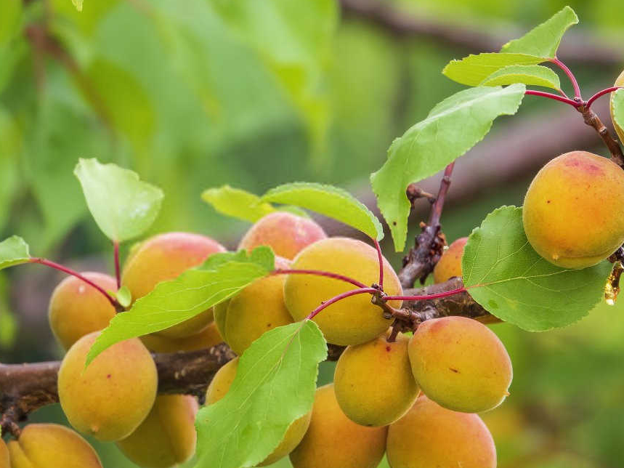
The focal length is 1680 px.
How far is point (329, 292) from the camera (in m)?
0.644
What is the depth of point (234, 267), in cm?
62.5
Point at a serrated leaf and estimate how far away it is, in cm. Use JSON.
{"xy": [253, 416], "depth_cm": 62.7}
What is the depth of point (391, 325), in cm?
65.6
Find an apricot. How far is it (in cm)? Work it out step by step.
Location: (579, 210)
Opposite edges: (544, 259), (612, 162)
Apparent size = √((612 - 544)² + (259 - 162)²) = 118 px
Actual size ≈ 4.3 cm
Distance from the camera = focal length · actual size / apparent size = 1680 · 4.3 / 118 = 61.2 cm
